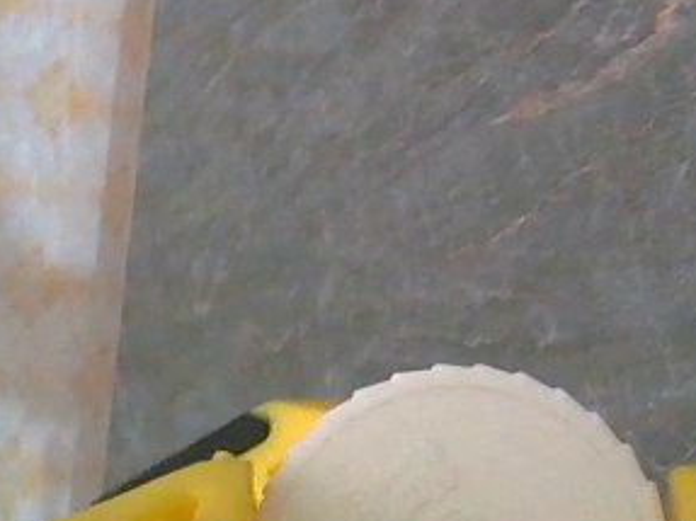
point (42, 277) depth (from camera): 30.0 in
sensor-to-point (428, 190) distance: 18.3 in
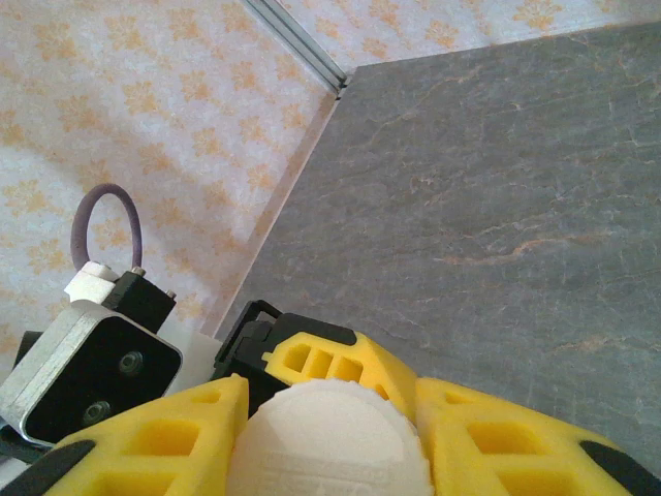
point (643, 75) depth (from camera): 15.9 in
sensor-to-point (601, 112) distance: 16.4 in
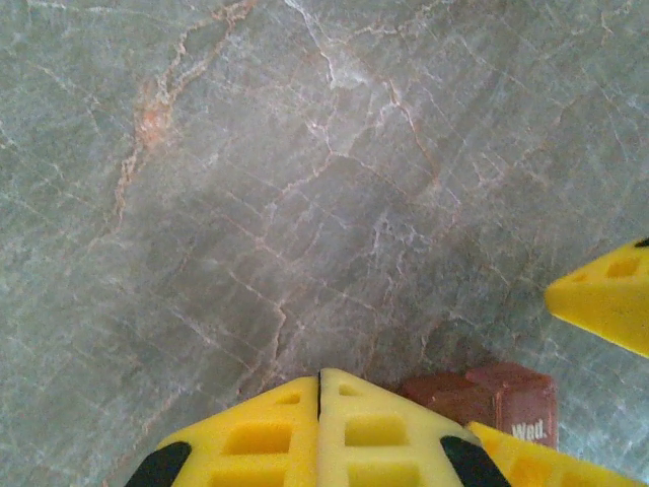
point (153, 348) depth (from camera): 5.0 in
sensor-to-point (100, 377) distance: 4.9 in
